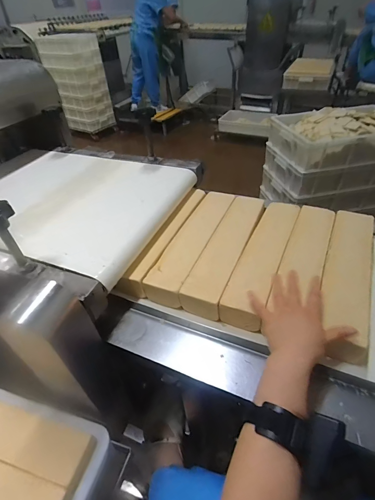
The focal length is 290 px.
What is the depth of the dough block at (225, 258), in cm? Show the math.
Opposite edges: (243, 196), (195, 315)
True span ≈ 28.6 cm
Span in pixels = sqrt((243 - 195)^2 + (315 - 196)^2) = 128 px
Distance = focal length * true span / span in pixels = 290 * 28.6 / 128 = 64.8 cm
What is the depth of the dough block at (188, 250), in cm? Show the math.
Opposite edges: (212, 191), (157, 303)
True span ≈ 28.9 cm
Span in pixels = sqrt((212 - 157)^2 + (303 - 191)^2) = 125 px
Distance = focal length * true span / span in pixels = 290 * 28.9 / 125 = 67.0 cm
